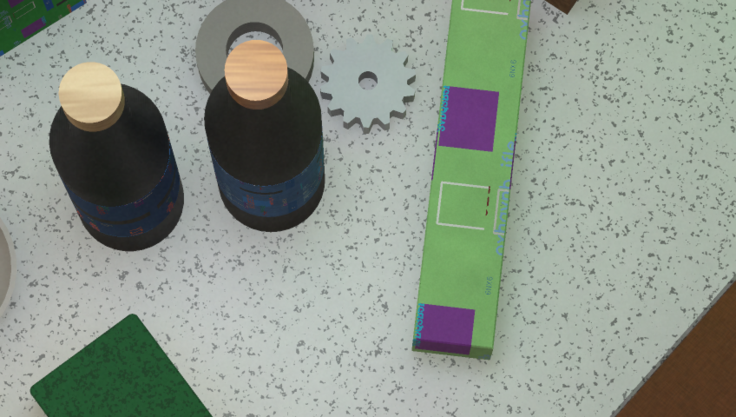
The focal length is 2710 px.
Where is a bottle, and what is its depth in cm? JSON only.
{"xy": [266, 139], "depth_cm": 134.9}
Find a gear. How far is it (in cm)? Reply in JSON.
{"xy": [362, 68], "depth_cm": 151.8}
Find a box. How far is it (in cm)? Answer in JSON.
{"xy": [471, 178], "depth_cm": 148.0}
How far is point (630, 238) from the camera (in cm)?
151.2
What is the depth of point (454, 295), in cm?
146.6
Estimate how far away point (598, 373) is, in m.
1.495
